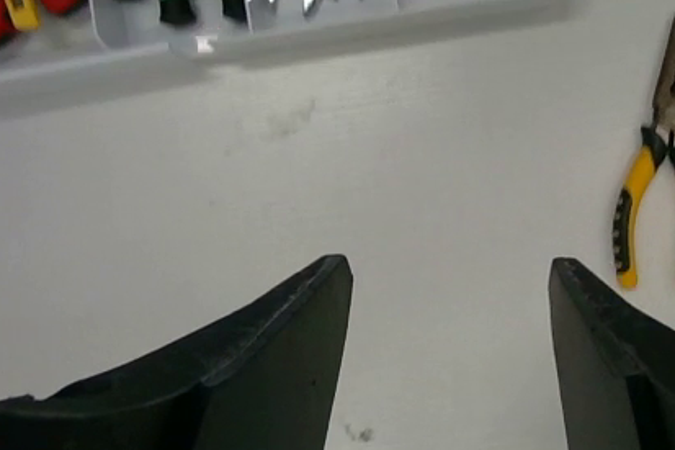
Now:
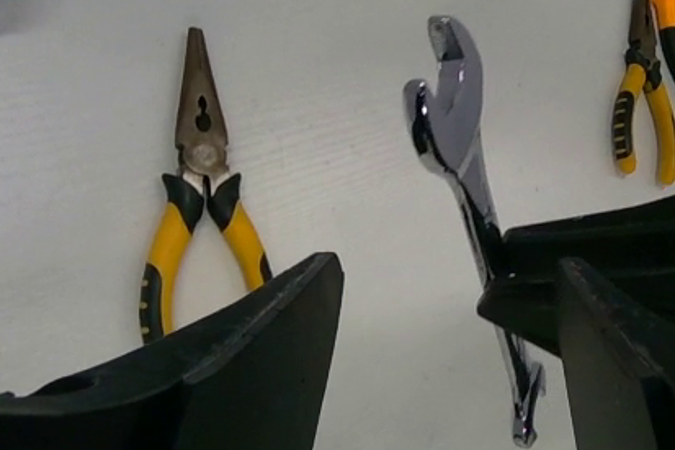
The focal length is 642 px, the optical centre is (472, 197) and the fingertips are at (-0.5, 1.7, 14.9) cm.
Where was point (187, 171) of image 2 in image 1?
[658, 125]
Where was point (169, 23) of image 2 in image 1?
[661, 13]
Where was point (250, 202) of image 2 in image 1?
out of view
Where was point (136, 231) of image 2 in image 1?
[619, 164]
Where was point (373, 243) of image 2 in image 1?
out of view
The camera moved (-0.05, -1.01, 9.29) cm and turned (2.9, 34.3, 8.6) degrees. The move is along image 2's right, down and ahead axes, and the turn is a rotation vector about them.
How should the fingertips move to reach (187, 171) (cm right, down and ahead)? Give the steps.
Same point in image 1: (658, 125)
Lens distortion: too large to triangulate
Depth ≈ 27.9 cm
Right of the camera = (x - centre x) · depth / focal length = (187 - 472) · 27.9 / 642 = -12.4 cm
Down from the camera = (y - centre y) · depth / focal length = (171 - 197) · 27.9 / 642 = -1.1 cm
Offset = (right, down, depth) - fingertips = (-12.4, -1.1, 27.9) - (-0.5, 1.7, 14.9) = (-11.9, -2.8, 13.0) cm
Would closing now pinch that exact spot? no
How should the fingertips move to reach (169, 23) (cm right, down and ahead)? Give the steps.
Same point in image 1: (661, 13)
Lens distortion: too large to triangulate
Depth ≈ 29.0 cm
Right of the camera ≈ -13.9 cm
Down from the camera ≈ -7.9 cm
Offset = (right, down, depth) - fingertips = (-13.9, -7.9, 29.0) - (-0.5, 1.7, 14.9) = (-13.4, -9.6, 14.1) cm
Would closing now pinch that exact spot? no
